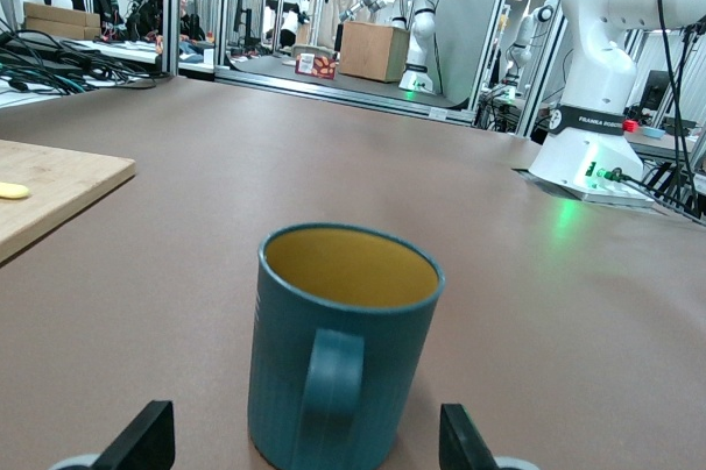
Prompt: The handle located at 337,358: left or right of the hand?
Response: right

Prompt: Estimate how far from the lens the handle located at 337,358 is. [centimeters] Round it. Number only.
Response: 15

Prompt: Could you estimate how far the cup located at 305,427 is from the camera? [centimeters] Round it. Number only.
Response: 15

